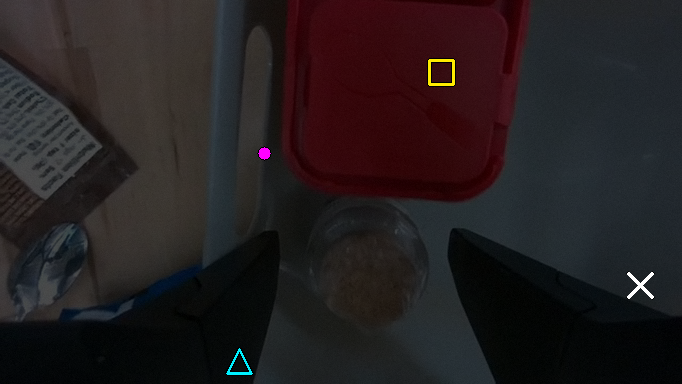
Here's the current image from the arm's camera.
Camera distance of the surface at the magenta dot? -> About 16cm
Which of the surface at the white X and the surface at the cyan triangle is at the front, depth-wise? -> The surface at the cyan triangle
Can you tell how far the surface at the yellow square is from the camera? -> About 7cm
